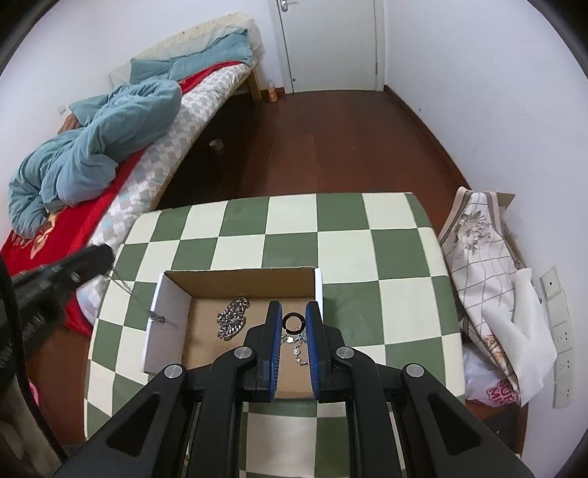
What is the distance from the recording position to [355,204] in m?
0.352

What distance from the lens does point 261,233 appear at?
0.341m

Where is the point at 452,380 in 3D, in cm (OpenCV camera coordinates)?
(19.0, 16.4, 18.2)

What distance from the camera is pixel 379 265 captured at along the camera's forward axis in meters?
0.286

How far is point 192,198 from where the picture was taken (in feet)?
3.740

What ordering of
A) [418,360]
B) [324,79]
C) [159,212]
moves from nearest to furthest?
[418,360] → [159,212] → [324,79]

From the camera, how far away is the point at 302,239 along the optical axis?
326 mm

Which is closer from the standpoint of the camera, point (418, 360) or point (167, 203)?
point (418, 360)

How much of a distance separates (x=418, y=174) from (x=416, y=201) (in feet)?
2.925

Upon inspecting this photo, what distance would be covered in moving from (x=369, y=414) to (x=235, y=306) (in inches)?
9.80

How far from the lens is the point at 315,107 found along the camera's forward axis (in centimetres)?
163.9

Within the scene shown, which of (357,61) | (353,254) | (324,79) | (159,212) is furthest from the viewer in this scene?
(324,79)

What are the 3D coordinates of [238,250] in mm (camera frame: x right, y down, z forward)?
(-82, 17, 329)

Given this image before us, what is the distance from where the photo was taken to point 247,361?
0.068 meters

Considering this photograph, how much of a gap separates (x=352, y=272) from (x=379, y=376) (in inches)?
9.18

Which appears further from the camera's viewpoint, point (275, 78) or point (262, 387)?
point (275, 78)

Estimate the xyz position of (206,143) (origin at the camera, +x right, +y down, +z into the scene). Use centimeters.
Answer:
(-64.0, -71.0, 148.9)

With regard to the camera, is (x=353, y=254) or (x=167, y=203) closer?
(x=353, y=254)

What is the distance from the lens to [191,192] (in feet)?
3.839

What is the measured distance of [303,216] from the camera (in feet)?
1.150

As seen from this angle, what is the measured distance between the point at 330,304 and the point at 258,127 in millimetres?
1569

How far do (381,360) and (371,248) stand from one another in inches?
5.89

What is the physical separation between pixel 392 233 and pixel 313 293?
5.87 inches
